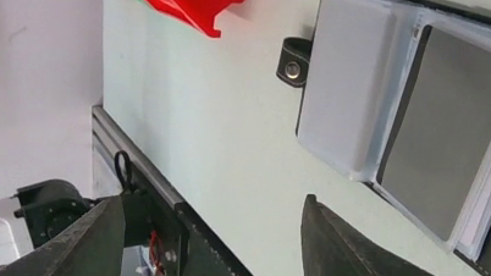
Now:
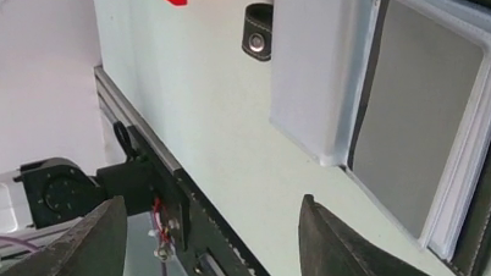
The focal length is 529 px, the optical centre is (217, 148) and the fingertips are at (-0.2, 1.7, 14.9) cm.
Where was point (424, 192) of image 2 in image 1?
[455, 198]
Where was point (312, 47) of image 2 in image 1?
[351, 70]
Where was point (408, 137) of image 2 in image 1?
[441, 148]
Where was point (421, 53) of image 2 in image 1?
[460, 72]
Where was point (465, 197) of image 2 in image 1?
out of view
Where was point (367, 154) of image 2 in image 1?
[397, 168]
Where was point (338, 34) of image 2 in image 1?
[379, 59]
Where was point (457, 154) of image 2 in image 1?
[489, 160]
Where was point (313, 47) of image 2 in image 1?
[352, 70]
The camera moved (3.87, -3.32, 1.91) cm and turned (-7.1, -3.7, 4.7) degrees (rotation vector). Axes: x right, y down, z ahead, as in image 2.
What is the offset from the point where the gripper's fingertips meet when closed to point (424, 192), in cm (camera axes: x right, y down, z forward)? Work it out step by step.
Same point in image 1: (455, 198)
Lens distortion: small
Without the rotation = (455, 198) rotated by (7.1, 3.7, -4.7) degrees = (498, 111)
Shift in y = 111 - 192 = -81 px
Pixels from centre = 111 - 148 = -37 px
Depth = (focal length * move down - pixels from centre * move ahead) / shift = (529 * (-3.32) - (-37) * 1.91) / (-81) = (-1756.28 - (-70.67)) / (-81) = -1685.61 / (-81) = 20.8 cm
Right of the camera = (x - centre x) * depth / focal length = (424 - 217) * 20.8 / 529 = 8.1 cm
Down from the camera = (y - centre y) * depth / focal length = (192 - 148) * 20.8 / 529 = 1.7 cm
Offset = (right, down, depth) - fingertips = (8.1, 1.7, 20.8) - (-0.2, 1.7, 14.9) = (8.3, 0.0, 5.9) cm
Between the fingers? no
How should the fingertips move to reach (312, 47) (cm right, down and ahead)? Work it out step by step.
Same point in image 1: (351, 70)
Lens distortion: small
Without the rotation = (351, 70) rotated by (7.1, 3.7, -4.7) degrees = (382, -14)
Shift in x = 382 - 312 = 70 px
Pixels from centre = 382 - 217 = 165 px
Depth = (focal length * move right - pixels from centre * move ahead) / shift = (529 * 3.87 - 165 * 1.91) / 70 = (2047.23 - 315.15) / 70 = 1732.08 / 70 = 24.7 cm
Right of the camera = (x - centre x) * depth / focal length = (312 - 217) * 24.7 / 529 = 4.4 cm
Down from the camera = (y - centre y) * depth / focal length = (47 - 148) * 24.7 / 529 = -4.7 cm
Offset = (right, down, depth) - fingertips = (4.4, -4.7, 24.7) - (-0.2, 1.7, 14.9) = (4.6, -6.4, 9.8) cm
Between the fingers? no
